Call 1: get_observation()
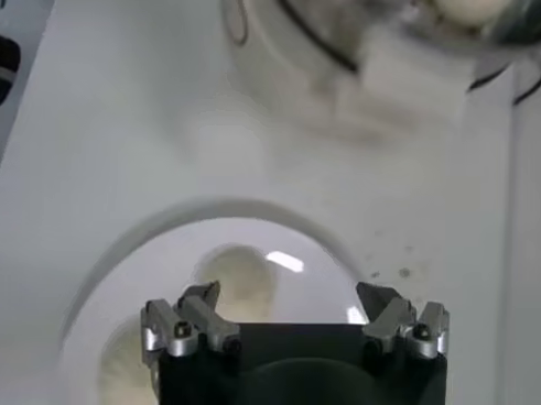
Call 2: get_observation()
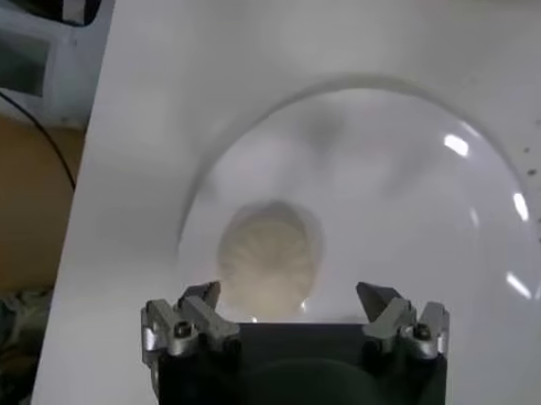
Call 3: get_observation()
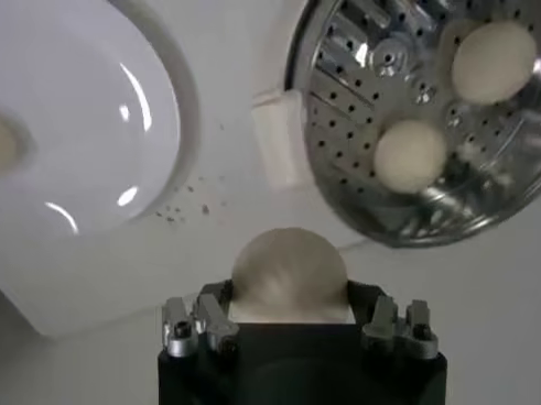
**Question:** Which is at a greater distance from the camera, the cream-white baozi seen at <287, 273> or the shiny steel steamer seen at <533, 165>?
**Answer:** shiny steel steamer

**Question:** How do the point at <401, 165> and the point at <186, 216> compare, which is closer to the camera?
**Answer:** point at <401, 165>

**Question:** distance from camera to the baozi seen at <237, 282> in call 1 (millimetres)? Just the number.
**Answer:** 358

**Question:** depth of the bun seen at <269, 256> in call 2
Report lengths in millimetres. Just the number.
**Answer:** 317

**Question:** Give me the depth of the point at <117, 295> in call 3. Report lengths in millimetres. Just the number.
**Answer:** 600

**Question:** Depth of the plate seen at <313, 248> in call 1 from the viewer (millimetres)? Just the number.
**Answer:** 374

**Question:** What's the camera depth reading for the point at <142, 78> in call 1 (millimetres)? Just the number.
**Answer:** 368

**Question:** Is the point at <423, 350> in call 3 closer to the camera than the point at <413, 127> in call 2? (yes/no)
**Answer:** Yes.

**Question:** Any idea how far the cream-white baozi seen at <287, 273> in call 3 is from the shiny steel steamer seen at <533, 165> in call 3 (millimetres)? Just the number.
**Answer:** 325

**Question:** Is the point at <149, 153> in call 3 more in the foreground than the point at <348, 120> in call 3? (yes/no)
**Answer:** No.

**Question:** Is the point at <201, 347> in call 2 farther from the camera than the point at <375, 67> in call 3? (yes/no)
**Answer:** No.

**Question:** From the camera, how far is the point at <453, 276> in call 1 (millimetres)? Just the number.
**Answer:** 425

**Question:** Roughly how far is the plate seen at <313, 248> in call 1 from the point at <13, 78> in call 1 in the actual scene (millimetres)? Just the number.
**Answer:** 797

